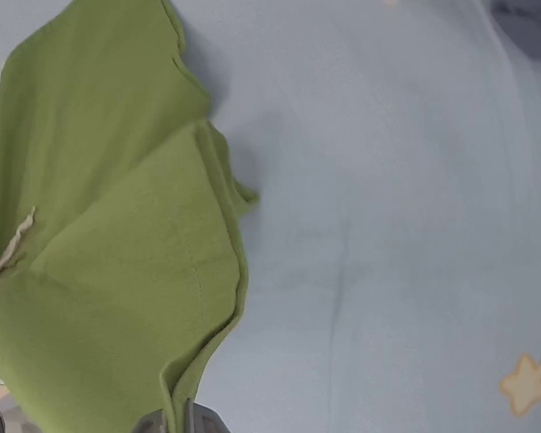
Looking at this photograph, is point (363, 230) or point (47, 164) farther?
point (47, 164)

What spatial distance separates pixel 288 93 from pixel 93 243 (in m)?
0.17

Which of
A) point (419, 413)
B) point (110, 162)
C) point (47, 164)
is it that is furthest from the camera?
point (47, 164)

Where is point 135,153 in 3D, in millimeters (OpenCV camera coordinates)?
(-98, -50, 209)

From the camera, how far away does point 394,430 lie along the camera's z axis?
0.560 ft

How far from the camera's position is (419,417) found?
16.6 cm

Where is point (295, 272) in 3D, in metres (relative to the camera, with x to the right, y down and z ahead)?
(0.016, 0.034, 0.190)

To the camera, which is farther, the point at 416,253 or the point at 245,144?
the point at 245,144

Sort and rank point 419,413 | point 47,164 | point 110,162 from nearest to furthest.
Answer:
point 419,413 < point 110,162 < point 47,164

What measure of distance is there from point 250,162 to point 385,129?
3.32 inches

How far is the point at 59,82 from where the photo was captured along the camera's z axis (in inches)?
10.11

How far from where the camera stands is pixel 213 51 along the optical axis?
0.673ft

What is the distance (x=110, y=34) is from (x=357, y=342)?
0.32 metres

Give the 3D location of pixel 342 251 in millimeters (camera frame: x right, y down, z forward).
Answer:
(43, 20, 181)

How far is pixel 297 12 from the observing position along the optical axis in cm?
18.5

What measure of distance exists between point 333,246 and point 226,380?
0.422ft

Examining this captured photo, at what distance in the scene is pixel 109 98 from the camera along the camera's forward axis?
23.3cm

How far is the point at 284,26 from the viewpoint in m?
0.19

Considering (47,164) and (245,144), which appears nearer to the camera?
(245,144)

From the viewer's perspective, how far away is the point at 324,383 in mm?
184

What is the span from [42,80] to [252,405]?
0.40 meters

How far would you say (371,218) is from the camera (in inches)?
6.92

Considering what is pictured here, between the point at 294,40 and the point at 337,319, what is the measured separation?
17.5 cm
